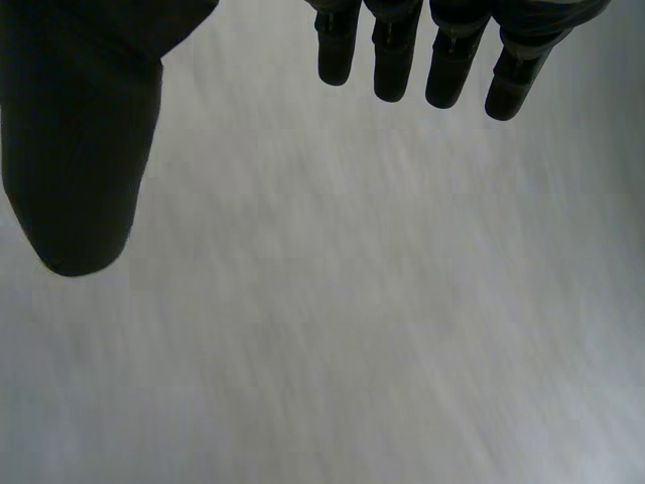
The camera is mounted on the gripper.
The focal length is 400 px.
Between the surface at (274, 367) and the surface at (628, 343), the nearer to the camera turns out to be the surface at (274, 367).
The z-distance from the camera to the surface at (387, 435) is 32 inches.
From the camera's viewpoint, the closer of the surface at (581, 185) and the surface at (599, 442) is the surface at (581, 185).
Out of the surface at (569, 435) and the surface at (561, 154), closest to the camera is the surface at (561, 154).
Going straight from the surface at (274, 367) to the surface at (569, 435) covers 38 inches.
